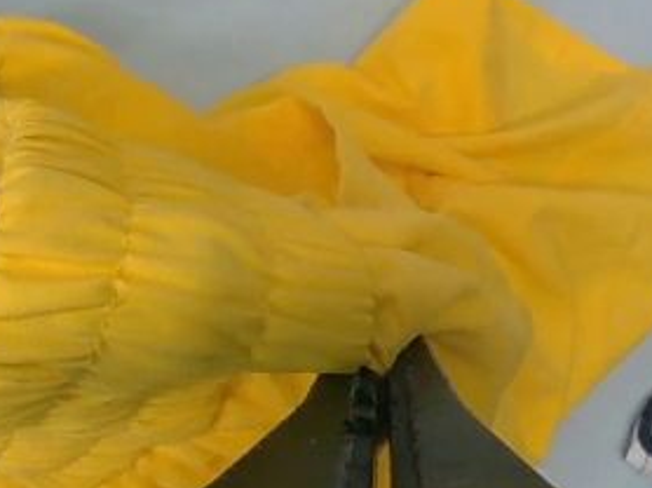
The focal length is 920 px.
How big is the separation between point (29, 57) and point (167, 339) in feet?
0.737

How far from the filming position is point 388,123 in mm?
409

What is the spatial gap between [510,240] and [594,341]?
0.073m

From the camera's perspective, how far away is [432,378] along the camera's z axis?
0.117m

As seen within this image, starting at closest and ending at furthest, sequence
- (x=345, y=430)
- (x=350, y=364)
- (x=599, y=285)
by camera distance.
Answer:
(x=345, y=430) < (x=350, y=364) < (x=599, y=285)

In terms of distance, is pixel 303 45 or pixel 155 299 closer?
pixel 155 299

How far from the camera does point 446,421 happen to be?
0.100 meters

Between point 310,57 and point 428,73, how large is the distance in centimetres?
6.2

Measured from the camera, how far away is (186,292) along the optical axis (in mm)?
114

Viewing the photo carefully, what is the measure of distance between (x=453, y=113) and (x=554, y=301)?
0.099 m

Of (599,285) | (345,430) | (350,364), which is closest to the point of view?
(345,430)

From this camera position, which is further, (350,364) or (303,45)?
(303,45)

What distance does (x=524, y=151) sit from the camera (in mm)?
424

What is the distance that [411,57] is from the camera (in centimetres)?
42.7

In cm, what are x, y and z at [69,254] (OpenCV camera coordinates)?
(-3.1, 0.1, 11.4)

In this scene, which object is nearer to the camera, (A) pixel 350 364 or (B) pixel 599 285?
(A) pixel 350 364

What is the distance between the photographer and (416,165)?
406 millimetres

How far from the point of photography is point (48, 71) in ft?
1.032

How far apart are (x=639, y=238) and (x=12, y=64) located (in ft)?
0.928

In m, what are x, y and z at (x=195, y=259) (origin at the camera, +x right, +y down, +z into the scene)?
(-0.016, 0.002, 0.115)

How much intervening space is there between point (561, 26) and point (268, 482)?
0.421 metres

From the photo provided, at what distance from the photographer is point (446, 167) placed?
15.97 inches

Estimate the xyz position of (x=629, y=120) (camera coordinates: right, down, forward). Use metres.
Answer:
(0.151, -0.061, 0.447)
